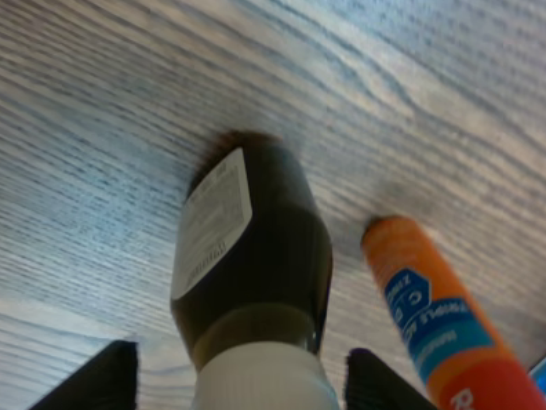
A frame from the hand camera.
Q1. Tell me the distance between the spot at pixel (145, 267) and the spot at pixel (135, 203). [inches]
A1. About 1.2 in, straight-line.

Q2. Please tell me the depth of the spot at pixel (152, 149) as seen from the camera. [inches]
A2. 6.4 in, roughly.

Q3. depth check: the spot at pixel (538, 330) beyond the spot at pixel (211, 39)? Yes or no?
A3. yes

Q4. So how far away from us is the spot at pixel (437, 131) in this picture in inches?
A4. Depth: 6.7 in.

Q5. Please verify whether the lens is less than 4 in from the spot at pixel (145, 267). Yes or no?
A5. no

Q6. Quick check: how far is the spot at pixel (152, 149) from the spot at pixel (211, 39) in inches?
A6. About 1.8 in apart.

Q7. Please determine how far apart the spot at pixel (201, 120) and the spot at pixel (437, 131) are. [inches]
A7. About 3.4 in, straight-line.

